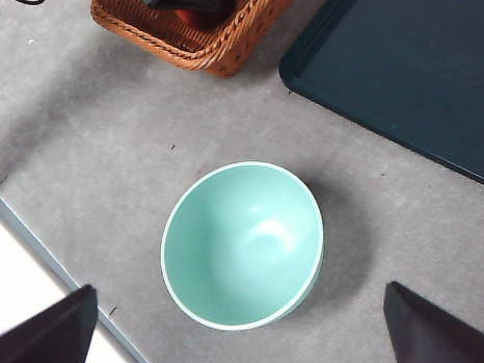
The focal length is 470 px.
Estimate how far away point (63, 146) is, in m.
0.502
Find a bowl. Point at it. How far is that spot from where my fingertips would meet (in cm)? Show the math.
Where the fingertips would meet: at (244, 298), depth ≈ 12.3 cm
Bowl: at (243, 239), depth ≈ 37.9 cm
Forward = object depth − fingertip depth = 37.9 − 12.3 = 25.6 cm
Right of the fingertips ≈ 0.1 cm
Down from the fingertips ≈ 1.4 cm
Distance = √(forward² + right² + down²) = √(25.6² + 0.1² + 1.4²) = 25.6 cm
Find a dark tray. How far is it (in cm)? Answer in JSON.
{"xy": [441, 57], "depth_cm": 38.1}
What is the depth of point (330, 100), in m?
0.398
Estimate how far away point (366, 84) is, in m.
0.395
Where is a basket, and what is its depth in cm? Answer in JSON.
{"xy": [219, 51], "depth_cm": 39.3}
